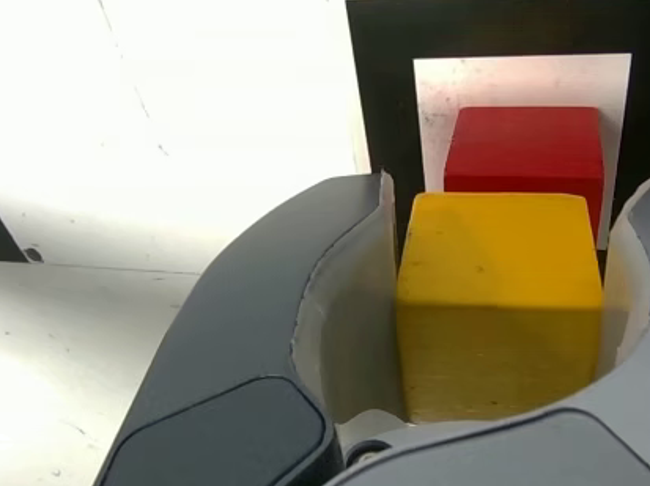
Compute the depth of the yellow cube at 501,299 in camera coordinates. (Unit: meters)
0.108 meters
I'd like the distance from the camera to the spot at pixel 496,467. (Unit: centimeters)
5.7 centimeters
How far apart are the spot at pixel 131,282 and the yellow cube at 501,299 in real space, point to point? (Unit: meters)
0.212 meters
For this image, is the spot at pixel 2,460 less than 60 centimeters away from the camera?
yes
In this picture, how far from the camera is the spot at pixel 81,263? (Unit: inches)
11.2 inches
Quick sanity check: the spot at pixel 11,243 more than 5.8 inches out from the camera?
yes
